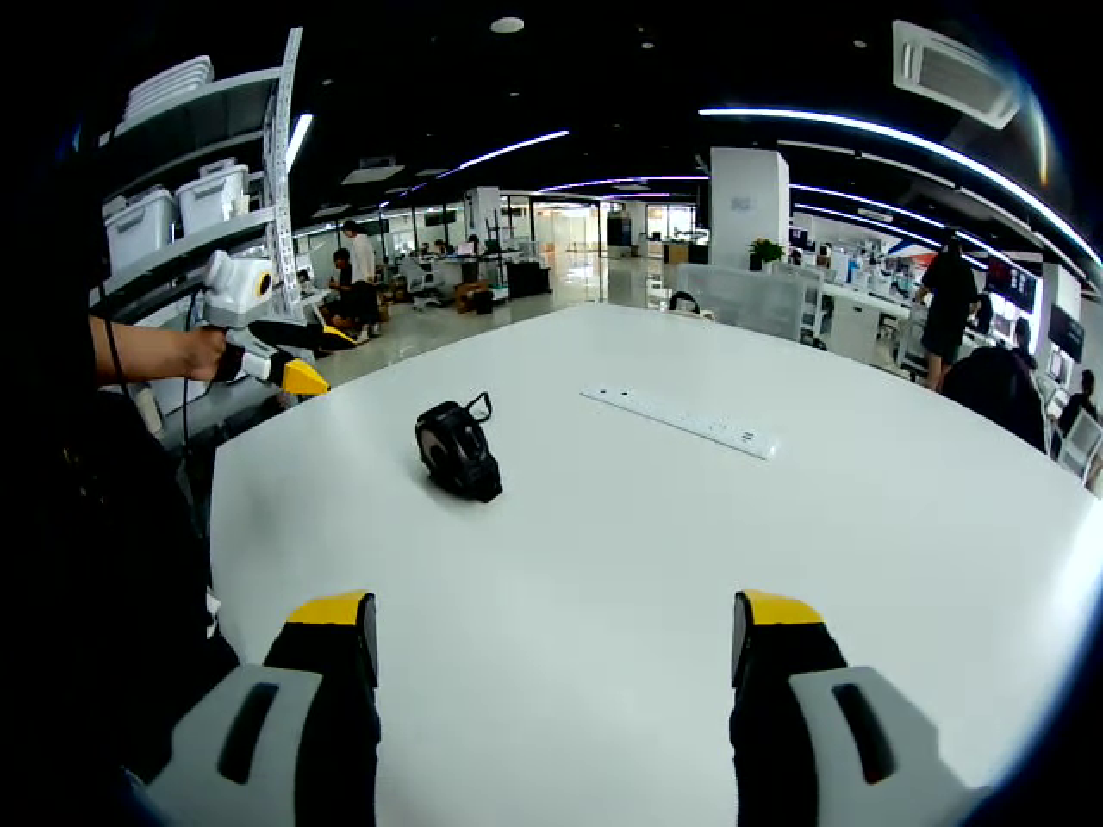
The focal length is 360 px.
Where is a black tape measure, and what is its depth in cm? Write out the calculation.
Pixel: (457, 457)
Edge pixels: (451, 402), (462, 495)
Size in pixels = √((462 - 451)² + (495 - 402)²) = 94 px
True size ≈ 9.3 cm
Depth = focal length × true size / size in pixels = 360 × 9.3 / 94 = 35.6 cm
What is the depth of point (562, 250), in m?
5.305
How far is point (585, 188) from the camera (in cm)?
499.3
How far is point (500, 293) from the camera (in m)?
4.538
